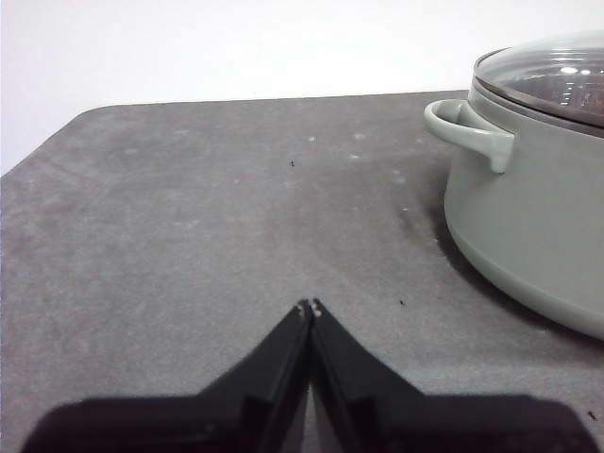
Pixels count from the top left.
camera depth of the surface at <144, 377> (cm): 25.5
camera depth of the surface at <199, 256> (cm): 35.7
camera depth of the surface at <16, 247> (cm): 37.5
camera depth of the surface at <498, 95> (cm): 26.0
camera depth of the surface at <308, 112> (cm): 68.3
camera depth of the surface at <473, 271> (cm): 33.2
